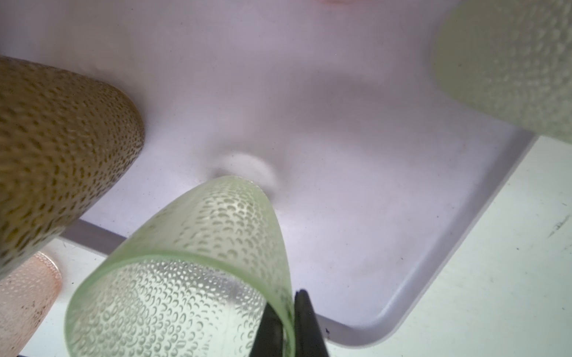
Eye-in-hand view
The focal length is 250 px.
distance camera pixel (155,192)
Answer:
0.16 m, roughly.
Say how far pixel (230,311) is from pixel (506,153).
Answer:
approx 0.18 m
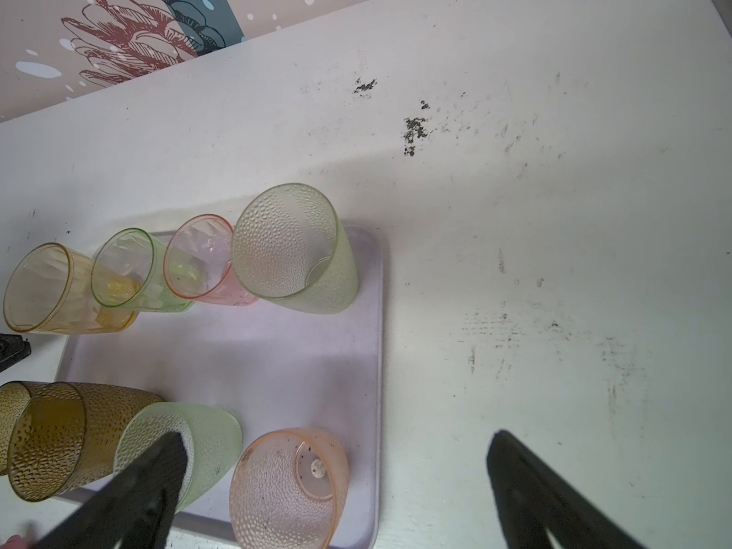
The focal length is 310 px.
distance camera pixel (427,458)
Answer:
0.26 m, roughly.
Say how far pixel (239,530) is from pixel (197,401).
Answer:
approx 0.14 m
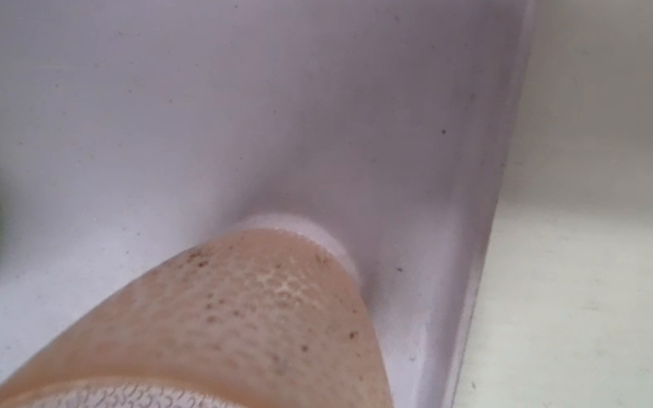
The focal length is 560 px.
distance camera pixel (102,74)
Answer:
0.15 m, roughly.
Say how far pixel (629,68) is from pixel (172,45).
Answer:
approx 0.12 m
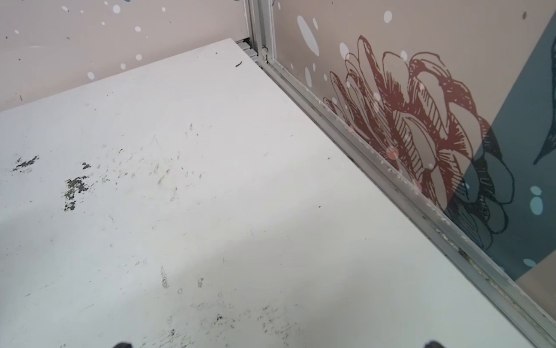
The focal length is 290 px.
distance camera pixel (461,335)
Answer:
0.20 m, roughly.
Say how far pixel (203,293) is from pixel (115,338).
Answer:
approx 0.07 m
